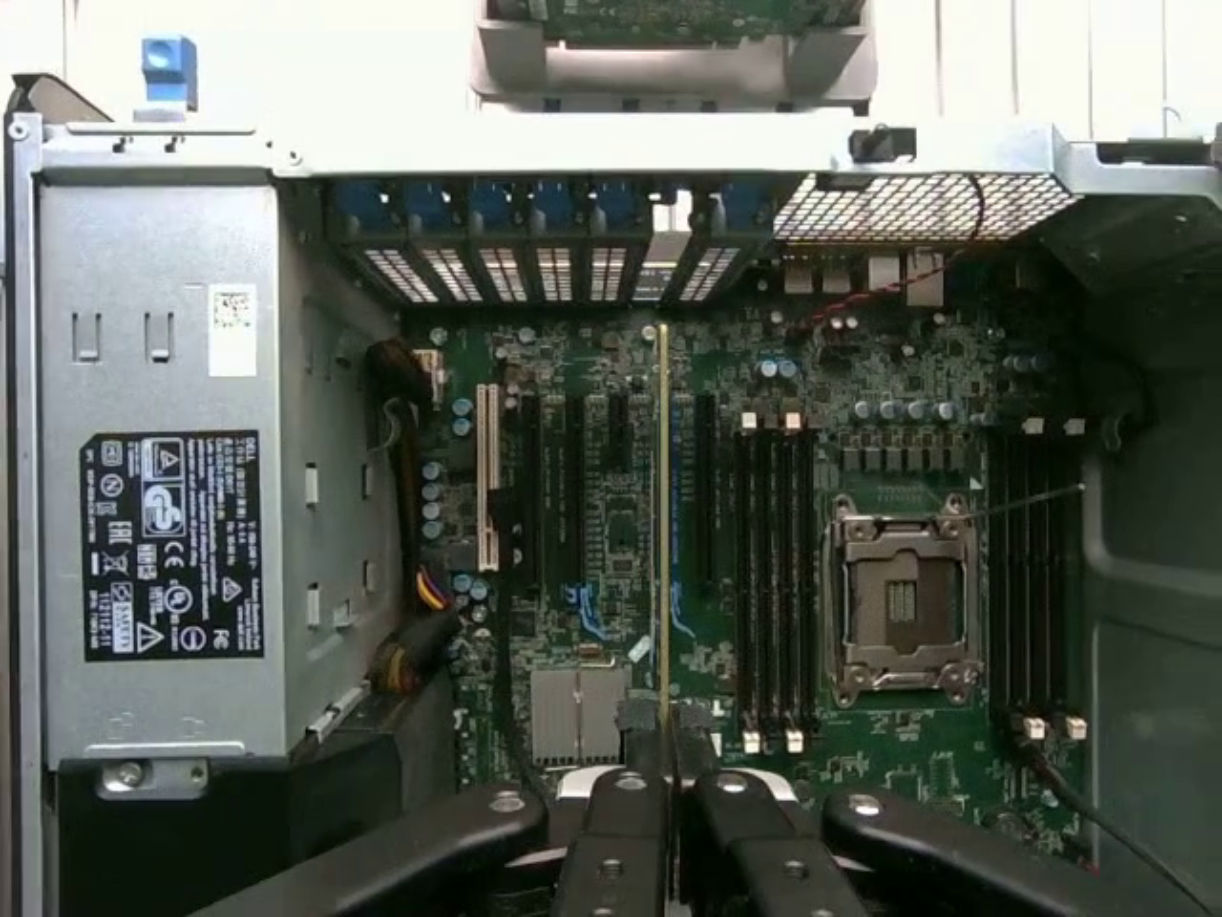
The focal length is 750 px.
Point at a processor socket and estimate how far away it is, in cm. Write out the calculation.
Position in the image: (902, 610)
Opposite edges: (899, 516), (905, 688)
Size in pixels = sqrt((905 - 899)**2 + (688 - 516)**2) = 172 px
Actual size ~ 8.3 cm
Depth = focal length * actual size / size in pixels = 750 * 8.3 / 172 = 36.2 cm
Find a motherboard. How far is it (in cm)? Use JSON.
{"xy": [804, 539], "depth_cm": 36.0}
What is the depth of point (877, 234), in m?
0.317
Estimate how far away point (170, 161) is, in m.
0.206
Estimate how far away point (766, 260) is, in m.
0.340
